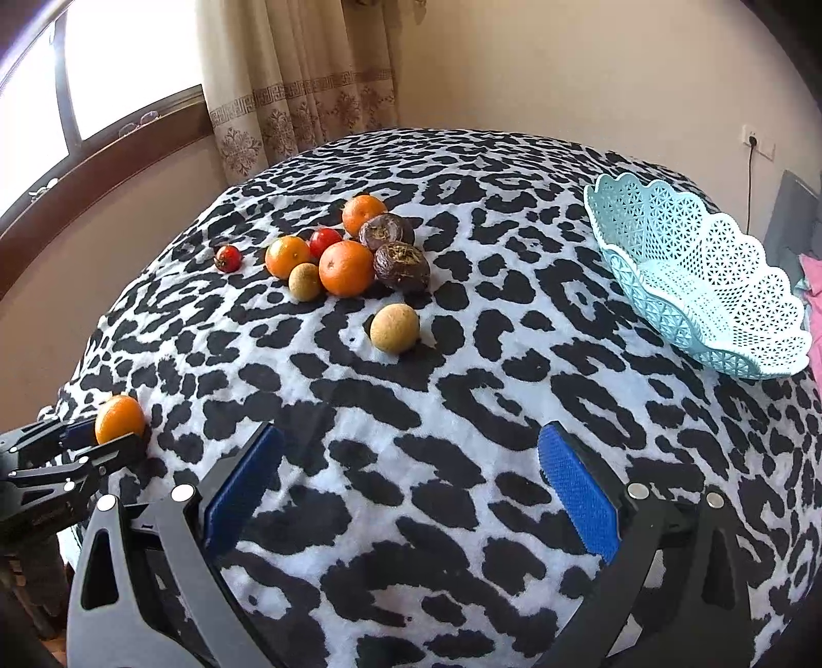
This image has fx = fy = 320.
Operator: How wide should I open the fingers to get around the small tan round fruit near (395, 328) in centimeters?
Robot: 2.6
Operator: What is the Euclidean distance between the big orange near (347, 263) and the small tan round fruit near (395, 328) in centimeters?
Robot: 6.2
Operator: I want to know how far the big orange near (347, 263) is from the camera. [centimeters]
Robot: 19.9
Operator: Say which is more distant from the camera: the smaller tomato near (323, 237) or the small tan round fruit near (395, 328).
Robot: smaller tomato
